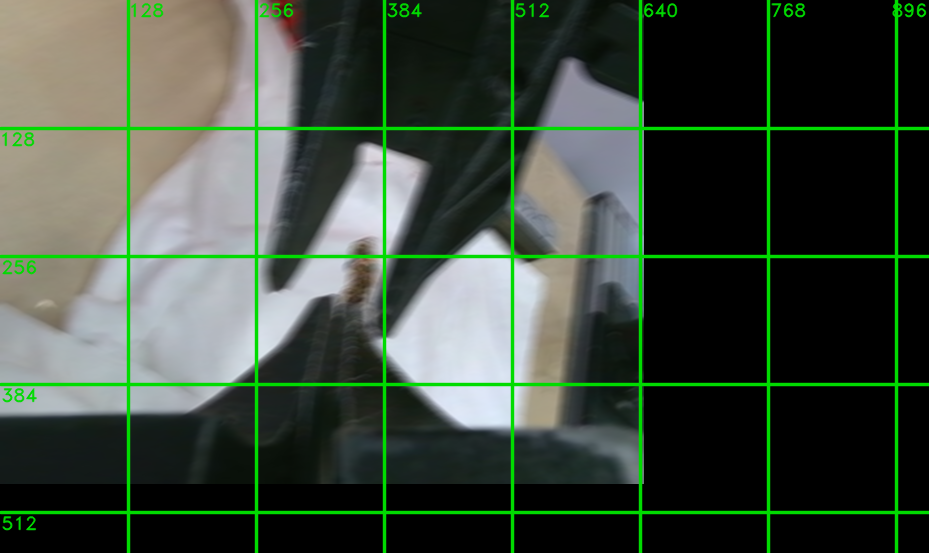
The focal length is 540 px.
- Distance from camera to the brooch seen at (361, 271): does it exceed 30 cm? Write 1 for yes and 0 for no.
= 0
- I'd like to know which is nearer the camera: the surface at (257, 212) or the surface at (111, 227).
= surface at (111, 227)
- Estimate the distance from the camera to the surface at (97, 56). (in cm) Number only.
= 36.8
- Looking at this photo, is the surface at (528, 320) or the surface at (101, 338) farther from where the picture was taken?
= surface at (528, 320)
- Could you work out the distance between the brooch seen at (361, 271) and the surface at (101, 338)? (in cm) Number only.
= 17.5
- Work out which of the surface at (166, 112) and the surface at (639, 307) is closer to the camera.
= surface at (166, 112)
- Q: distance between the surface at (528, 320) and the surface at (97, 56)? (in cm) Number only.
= 47.6
